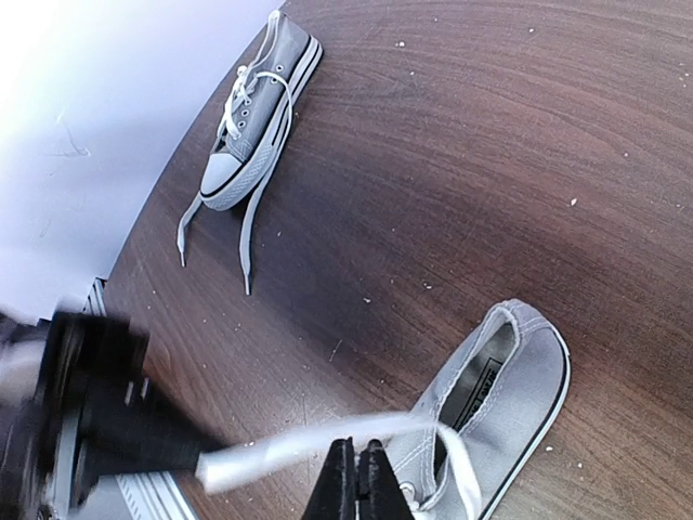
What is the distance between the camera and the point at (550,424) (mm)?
161 mm
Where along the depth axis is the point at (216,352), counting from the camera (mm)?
341 mm
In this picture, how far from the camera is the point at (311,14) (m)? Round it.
0.48 m
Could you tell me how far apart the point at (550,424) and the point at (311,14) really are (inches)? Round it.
23 in
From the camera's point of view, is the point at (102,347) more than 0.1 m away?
Yes
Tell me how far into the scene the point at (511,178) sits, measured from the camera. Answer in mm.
235 mm
